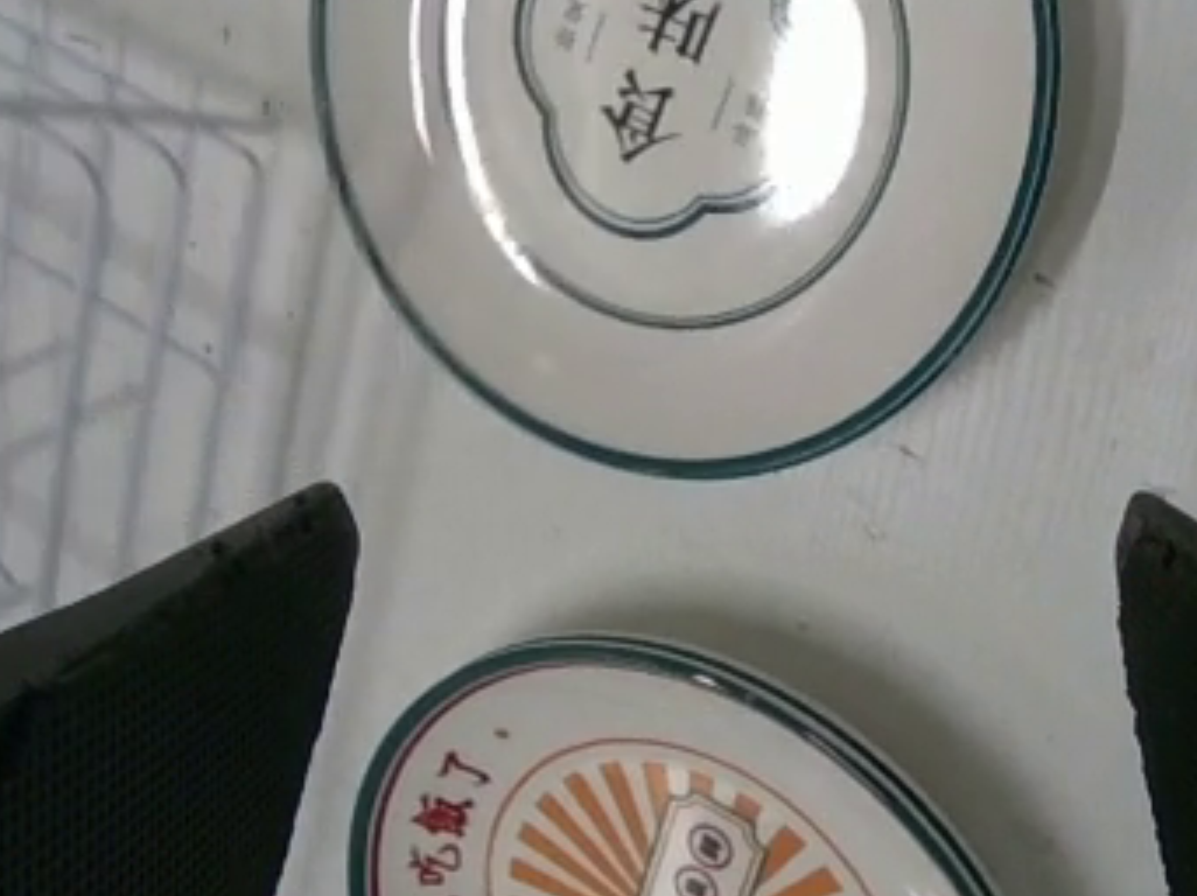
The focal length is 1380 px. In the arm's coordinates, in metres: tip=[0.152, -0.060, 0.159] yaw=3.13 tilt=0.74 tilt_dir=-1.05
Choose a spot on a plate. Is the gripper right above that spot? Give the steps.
Plate: at (691, 19)
Going straight down, the gripper lands at: (1074, 281)
Offset right in the picture ≈ -0.089 m
Offset up in the picture ≈ 0.051 m
Picture right, in the arm's axes = (cos(yaw), sin(yaw)) = (cos(3.13), sin(3.13)) = (-1.000, 0.012)
Picture up, in the arm's axes = (-sin(yaw), cos(yaw)) = (-0.012, -1.000)
Move = offset right * picture right + offset up * picture up = -0.089 * (-1.000, 0.012) + 0.051 * (-0.012, -1.000) = (0.088, -0.052) m
Goal = tip + move = (0.152, -0.060) + (0.088, -0.052) = (0.240, -0.112) m
Length of the move = sqrt(0.088^2 + (-0.052)^2) = 0.102 m
Lined up (within 0.02 m)? 0.102 >= 0.02, so no
